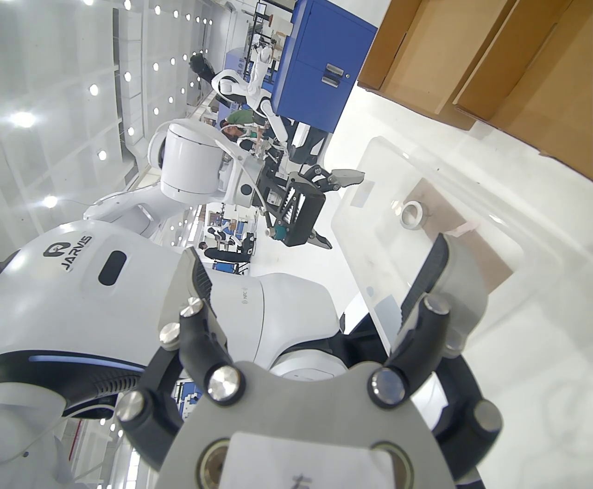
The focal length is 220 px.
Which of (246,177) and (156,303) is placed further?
(156,303)

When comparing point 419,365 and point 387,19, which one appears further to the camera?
point 387,19

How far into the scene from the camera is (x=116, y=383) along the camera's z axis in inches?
11.97

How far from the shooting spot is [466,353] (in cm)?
27.7

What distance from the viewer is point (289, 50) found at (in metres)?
1.203

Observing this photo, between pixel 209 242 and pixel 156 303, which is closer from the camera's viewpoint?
pixel 156 303

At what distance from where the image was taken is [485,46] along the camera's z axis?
0.249m

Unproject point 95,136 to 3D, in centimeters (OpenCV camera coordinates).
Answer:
(-350.3, -155.3, 332.2)

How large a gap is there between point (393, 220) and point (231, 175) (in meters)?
0.306

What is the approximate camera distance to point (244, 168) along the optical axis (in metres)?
0.289

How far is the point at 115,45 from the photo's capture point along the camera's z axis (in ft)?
10.972

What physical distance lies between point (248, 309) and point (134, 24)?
5.589m

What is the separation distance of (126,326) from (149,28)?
595.8 centimetres

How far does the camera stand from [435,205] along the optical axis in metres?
0.357

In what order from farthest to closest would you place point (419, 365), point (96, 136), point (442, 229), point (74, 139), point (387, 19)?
point (96, 136) → point (74, 139) → point (387, 19) → point (442, 229) → point (419, 365)

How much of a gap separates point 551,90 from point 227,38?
7192 millimetres

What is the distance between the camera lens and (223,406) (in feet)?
0.177

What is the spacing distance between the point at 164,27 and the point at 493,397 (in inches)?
264.70

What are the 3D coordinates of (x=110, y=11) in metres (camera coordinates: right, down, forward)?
(-3.075, -3.395, 2.920)

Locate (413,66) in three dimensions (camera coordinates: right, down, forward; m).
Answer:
(0.214, -0.336, 0.444)

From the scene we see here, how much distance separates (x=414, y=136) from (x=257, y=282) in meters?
0.445

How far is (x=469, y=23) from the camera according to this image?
339 millimetres

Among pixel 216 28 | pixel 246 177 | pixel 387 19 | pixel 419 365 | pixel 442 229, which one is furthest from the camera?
pixel 216 28
